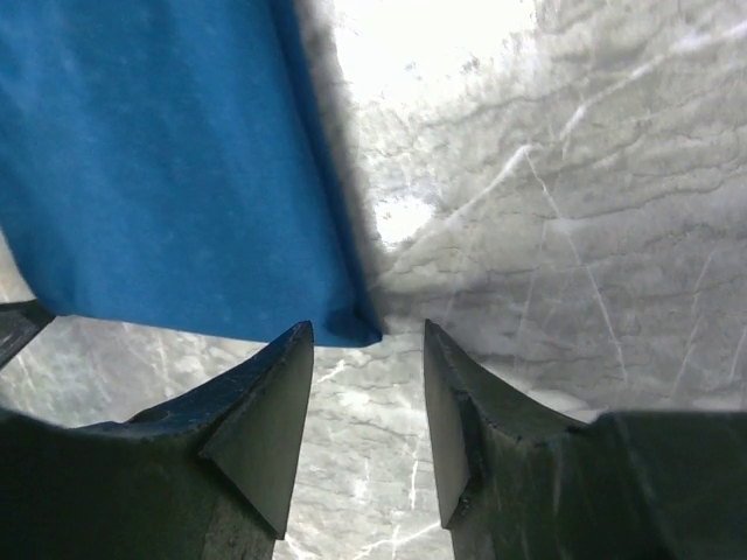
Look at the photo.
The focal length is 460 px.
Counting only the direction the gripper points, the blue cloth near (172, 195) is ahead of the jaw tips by 4.8 centimeters.
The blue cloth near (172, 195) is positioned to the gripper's left.
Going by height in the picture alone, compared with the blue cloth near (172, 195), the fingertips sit lower.
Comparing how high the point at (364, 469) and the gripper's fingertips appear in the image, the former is lower.
